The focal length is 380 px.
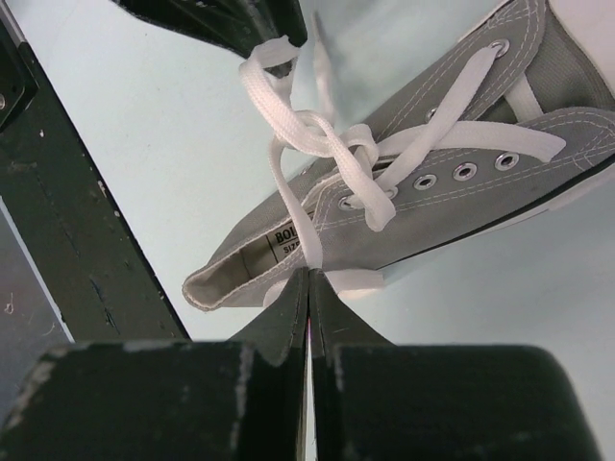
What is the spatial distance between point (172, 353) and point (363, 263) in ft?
0.536

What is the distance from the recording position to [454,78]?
0.504ft

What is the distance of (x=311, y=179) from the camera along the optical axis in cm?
17.3

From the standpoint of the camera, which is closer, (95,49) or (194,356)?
(194,356)

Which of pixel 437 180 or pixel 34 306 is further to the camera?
pixel 34 306

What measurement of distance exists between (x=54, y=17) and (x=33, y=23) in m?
0.026

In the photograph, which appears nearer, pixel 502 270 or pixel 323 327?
pixel 323 327

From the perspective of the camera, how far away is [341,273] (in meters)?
0.191

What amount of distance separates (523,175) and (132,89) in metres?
0.273

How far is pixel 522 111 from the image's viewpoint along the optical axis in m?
0.149

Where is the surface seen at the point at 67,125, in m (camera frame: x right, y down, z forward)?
(-0.207, -0.091, 0.315)

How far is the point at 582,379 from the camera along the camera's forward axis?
0.193 metres

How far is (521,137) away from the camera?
0.451ft

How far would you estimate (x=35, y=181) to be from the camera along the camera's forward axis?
0.338 meters

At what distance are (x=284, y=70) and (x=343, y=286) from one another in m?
0.109

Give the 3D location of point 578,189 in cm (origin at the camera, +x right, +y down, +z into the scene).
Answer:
(11.9, -1.9, 16.6)

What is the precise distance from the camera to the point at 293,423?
62 mm

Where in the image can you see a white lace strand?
(291, 206)

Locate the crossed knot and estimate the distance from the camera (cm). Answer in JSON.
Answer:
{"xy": [336, 144], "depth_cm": 14.0}
